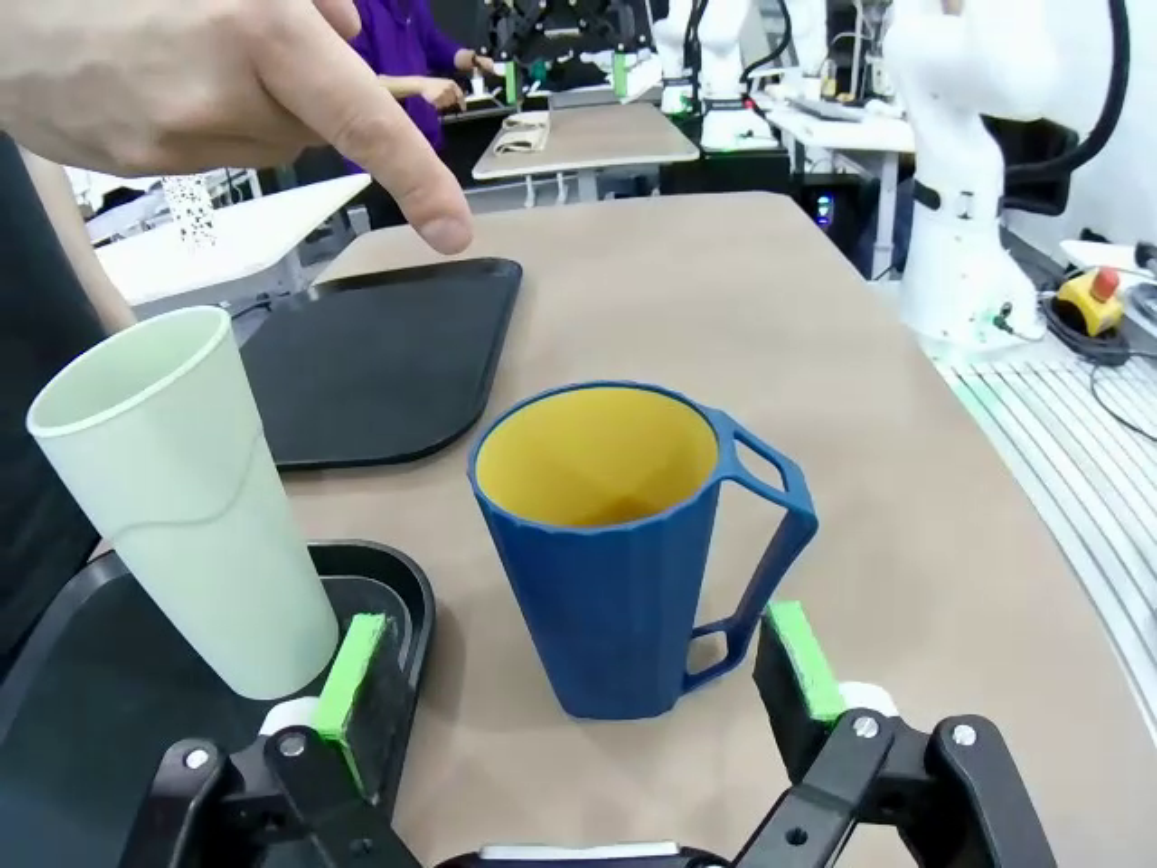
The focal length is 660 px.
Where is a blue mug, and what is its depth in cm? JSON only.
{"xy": [597, 480], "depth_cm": 24.8}
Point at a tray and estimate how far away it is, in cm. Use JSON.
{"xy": [105, 686], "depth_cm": 26.7}
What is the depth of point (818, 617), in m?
0.28
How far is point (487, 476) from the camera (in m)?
0.20
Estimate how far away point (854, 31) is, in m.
3.40
